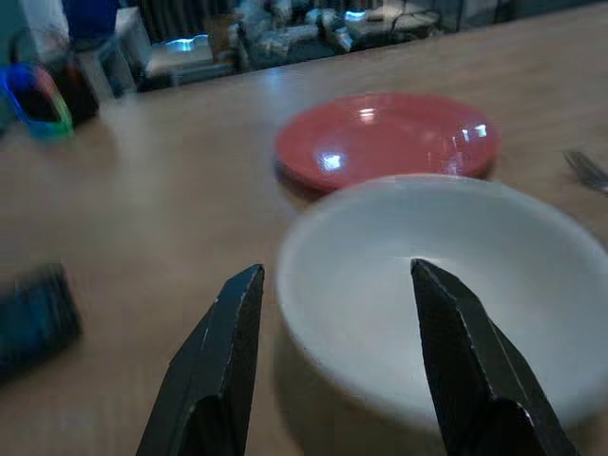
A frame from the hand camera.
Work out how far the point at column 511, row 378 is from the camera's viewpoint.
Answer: 6.8 cm
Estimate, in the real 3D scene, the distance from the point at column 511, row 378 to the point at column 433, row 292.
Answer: 2.8 cm
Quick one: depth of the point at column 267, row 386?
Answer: 19.5 cm
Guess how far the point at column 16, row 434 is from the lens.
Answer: 19.5 cm
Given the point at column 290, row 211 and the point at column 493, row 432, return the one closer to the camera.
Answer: The point at column 493, row 432
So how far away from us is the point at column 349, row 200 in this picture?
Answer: 24.4 cm
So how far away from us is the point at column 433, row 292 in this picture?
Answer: 9.3 cm
